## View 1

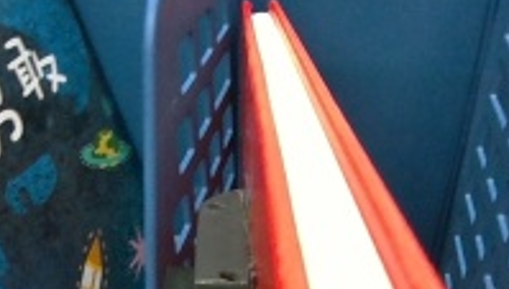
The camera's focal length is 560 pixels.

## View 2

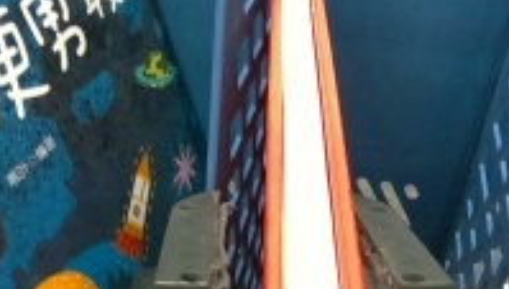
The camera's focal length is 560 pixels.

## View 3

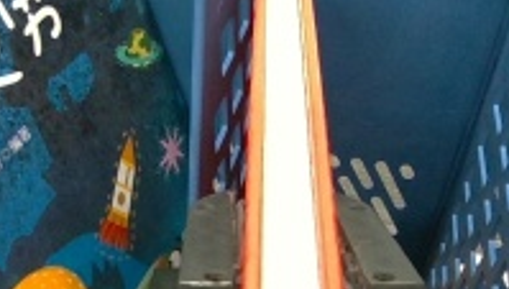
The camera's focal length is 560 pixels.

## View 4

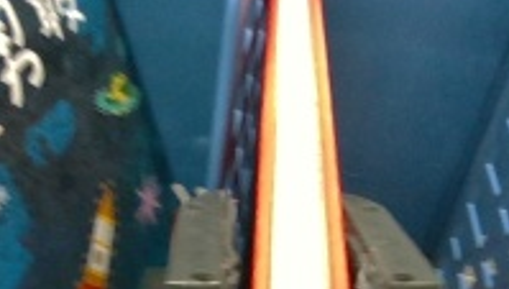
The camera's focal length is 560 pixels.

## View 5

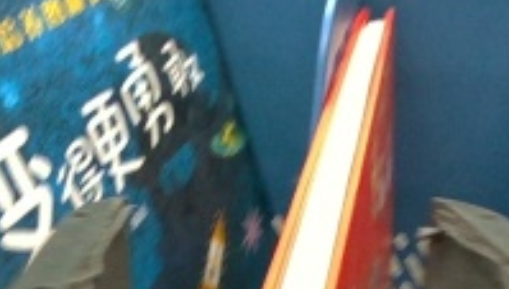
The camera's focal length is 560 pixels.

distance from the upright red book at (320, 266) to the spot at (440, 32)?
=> 14.7 centimeters
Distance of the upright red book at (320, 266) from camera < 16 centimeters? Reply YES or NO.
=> YES
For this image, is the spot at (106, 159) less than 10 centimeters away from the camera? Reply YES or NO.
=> NO
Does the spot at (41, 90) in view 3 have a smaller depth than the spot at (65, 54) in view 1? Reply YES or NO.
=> YES
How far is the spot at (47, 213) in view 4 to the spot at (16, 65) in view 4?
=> 4.2 centimeters
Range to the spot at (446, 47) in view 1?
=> 18.8 centimeters
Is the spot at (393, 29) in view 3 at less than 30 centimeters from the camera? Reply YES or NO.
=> YES
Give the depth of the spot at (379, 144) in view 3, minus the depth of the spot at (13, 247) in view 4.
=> 10.0 centimeters
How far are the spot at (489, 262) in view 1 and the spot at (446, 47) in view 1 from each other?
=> 7.2 centimeters
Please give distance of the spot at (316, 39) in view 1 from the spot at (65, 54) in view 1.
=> 8.6 centimeters
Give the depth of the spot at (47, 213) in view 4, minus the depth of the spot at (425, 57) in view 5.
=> -6.3 centimeters
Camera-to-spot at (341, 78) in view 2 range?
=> 23.2 centimeters
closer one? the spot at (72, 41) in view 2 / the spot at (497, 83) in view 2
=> the spot at (72, 41) in view 2
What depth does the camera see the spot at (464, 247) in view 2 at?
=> 21.9 centimeters
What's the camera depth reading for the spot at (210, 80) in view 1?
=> 16.2 centimeters
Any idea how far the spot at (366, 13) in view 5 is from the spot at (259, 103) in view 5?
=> 6.3 centimeters
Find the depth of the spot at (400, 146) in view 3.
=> 24.1 centimeters
